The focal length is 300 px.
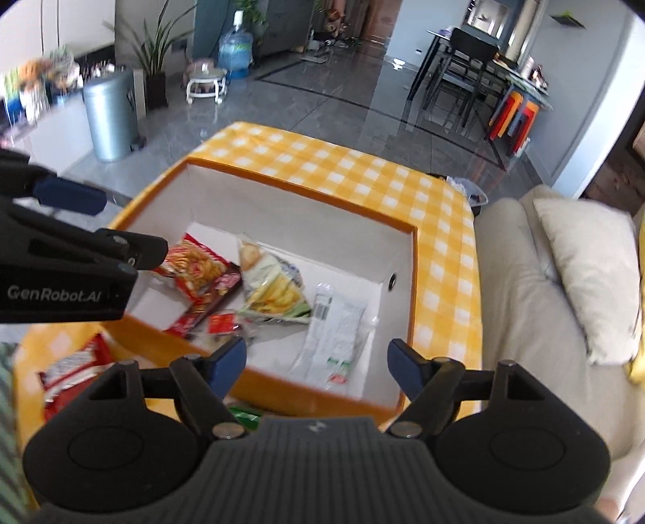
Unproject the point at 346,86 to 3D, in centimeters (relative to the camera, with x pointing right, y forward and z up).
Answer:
(25.1, 226.1, 160.4)

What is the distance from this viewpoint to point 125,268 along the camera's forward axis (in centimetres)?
10.0

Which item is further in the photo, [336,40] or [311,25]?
[336,40]

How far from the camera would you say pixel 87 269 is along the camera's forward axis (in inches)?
3.24

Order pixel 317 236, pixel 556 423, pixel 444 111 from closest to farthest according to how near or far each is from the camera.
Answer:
pixel 556 423 → pixel 317 236 → pixel 444 111

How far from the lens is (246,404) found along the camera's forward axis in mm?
267

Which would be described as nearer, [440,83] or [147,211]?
[147,211]

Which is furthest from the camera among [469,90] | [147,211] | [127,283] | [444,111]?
[444,111]

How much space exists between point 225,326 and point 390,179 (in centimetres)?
45.6

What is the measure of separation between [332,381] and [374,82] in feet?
10.04

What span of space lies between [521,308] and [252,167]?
0.59 m

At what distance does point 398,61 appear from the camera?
3563 mm

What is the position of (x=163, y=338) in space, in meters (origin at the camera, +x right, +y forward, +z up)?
(-0.111, 0.195, -0.048)

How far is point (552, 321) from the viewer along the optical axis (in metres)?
0.46

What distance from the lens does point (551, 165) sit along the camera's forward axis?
1693mm

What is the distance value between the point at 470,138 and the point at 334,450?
8.933 feet

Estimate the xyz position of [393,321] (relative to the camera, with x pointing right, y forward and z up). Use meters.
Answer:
(0.078, 0.304, -0.051)

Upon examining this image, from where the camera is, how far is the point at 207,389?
0.237 ft

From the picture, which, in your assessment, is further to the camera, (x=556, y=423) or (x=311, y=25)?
(x=311, y=25)

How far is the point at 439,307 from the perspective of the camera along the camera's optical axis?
40.9cm

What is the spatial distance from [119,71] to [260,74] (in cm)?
150.2

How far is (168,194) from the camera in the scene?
0.32m

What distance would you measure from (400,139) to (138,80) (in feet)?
5.32
